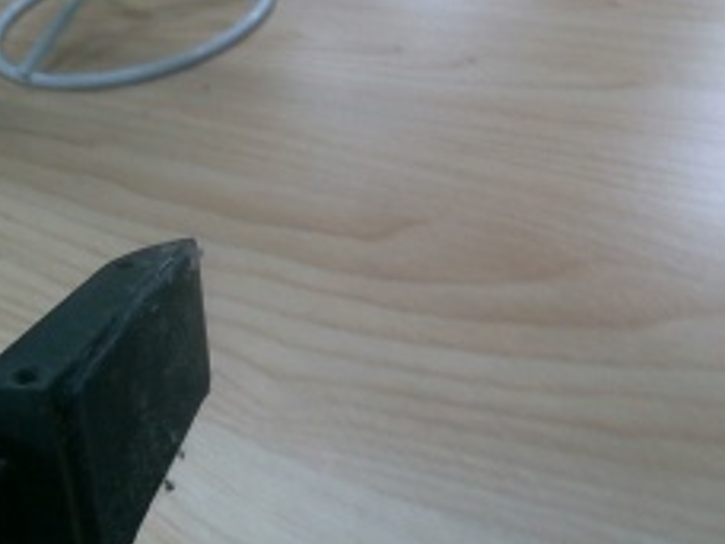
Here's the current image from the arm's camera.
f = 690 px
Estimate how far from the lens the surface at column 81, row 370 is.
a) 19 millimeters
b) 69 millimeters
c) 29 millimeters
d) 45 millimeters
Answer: b)
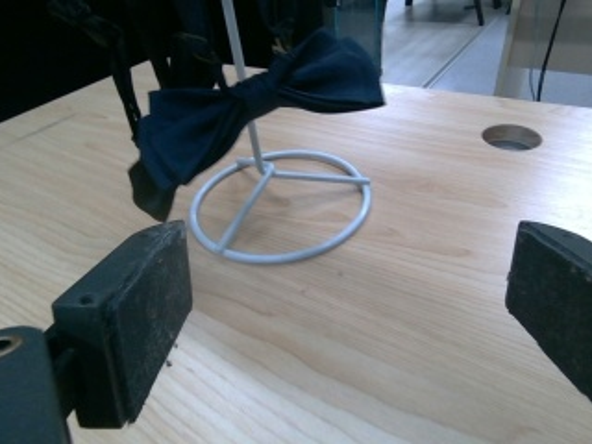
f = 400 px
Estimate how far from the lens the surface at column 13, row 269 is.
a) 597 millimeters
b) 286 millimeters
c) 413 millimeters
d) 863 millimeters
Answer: b)
